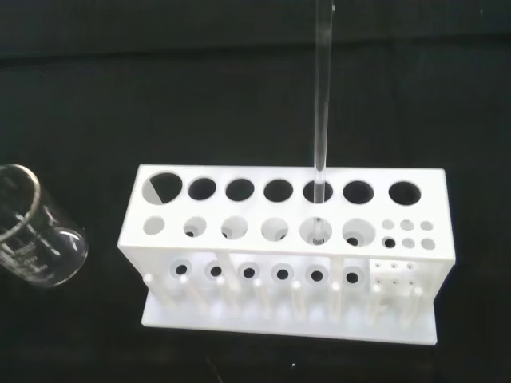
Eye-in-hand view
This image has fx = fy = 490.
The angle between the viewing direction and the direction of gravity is 33°.
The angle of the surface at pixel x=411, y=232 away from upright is 89°.
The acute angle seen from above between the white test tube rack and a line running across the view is 6°.
